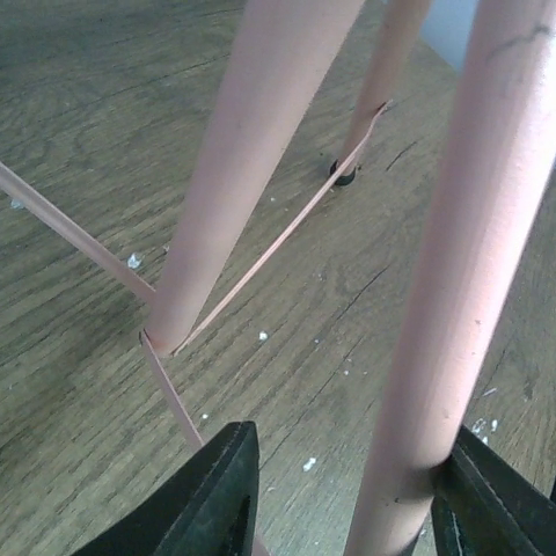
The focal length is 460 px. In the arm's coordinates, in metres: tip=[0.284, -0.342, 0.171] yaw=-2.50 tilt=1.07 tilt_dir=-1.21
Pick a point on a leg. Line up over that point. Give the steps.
Leg: pixel (529, 51)
Spot straight below the gripper: (343, 447)
Error right in the picture ≈ -0.014 m (as if seen from straight overhead; perspective puts the point's pixel right of the landing spot)
Error up in the picture ≈ 0.024 m
Picture right, in the arm's axes = (cos(yaw), sin(yaw)) = (cos(-2.50), sin(-2.50)) = (-0.801, -0.598)
Picture up, in the arm's axes = (-sin(yaw), cos(yaw)) = (0.598, -0.801)
Move = error right × picture right + error up × picture up = -0.014 × (-0.801, -0.598) + 0.024 × (0.598, -0.801) = (0.026, -0.011) m
New position = tip + move = (0.284, -0.342) + (0.026, -0.011) = (0.310, -0.353) m
Distance to move = √(0.026² + (-0.011)²) = 0.028 m
Already lined up (within 0.02 m)? 0.028 ≥ 0.02, so no
